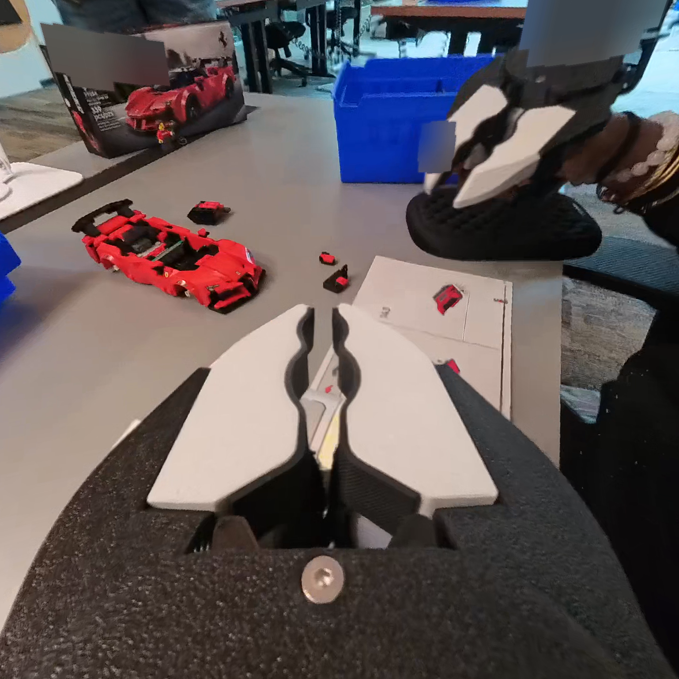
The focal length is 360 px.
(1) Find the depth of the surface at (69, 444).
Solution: approximately 21.4 cm
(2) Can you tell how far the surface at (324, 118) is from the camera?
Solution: approximately 66.8 cm
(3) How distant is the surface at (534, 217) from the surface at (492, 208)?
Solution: approximately 4.1 cm
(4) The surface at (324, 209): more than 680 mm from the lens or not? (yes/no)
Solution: no
